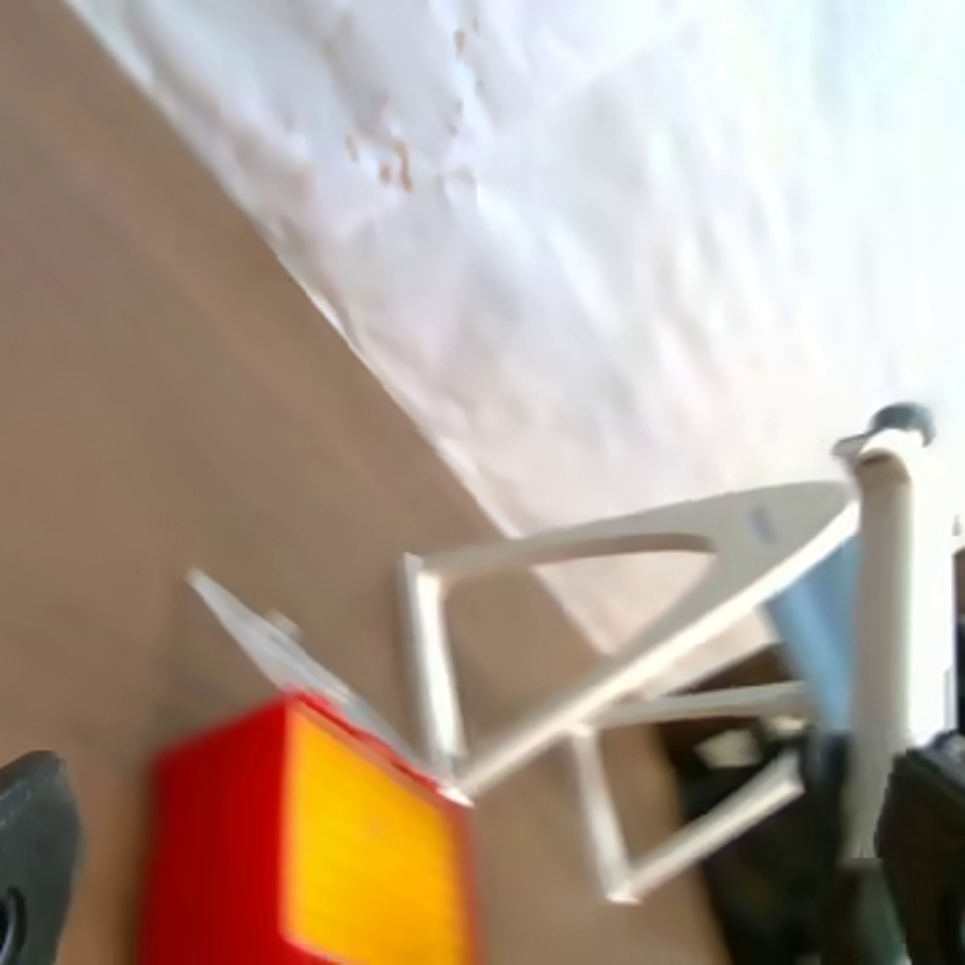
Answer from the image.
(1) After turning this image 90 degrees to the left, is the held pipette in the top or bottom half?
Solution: top
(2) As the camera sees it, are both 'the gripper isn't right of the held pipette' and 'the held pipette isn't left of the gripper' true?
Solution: yes
